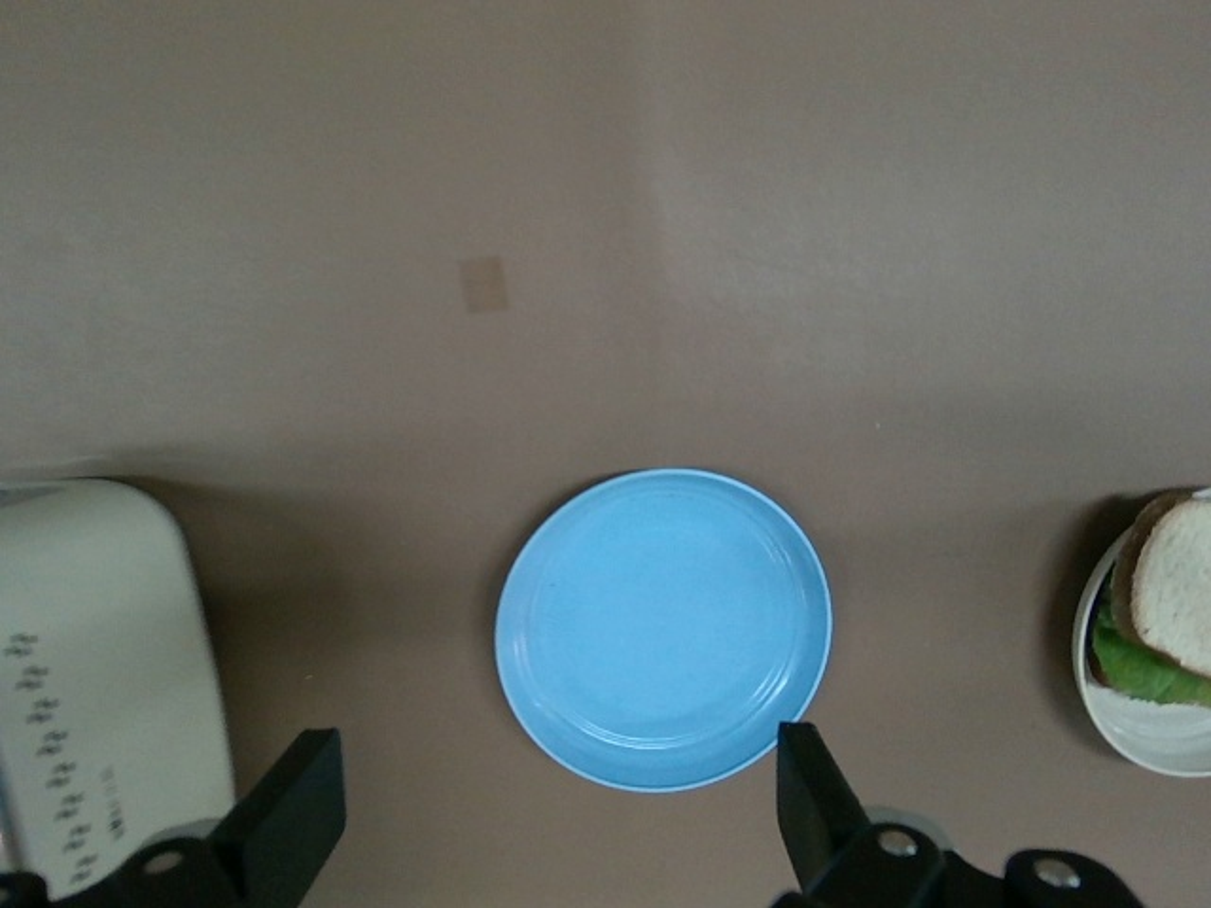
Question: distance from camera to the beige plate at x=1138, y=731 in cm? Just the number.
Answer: 48.9

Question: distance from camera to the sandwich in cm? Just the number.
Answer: 43.9

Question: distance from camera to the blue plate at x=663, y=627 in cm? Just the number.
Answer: 44.3

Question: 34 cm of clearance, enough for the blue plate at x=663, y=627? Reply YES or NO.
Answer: YES.

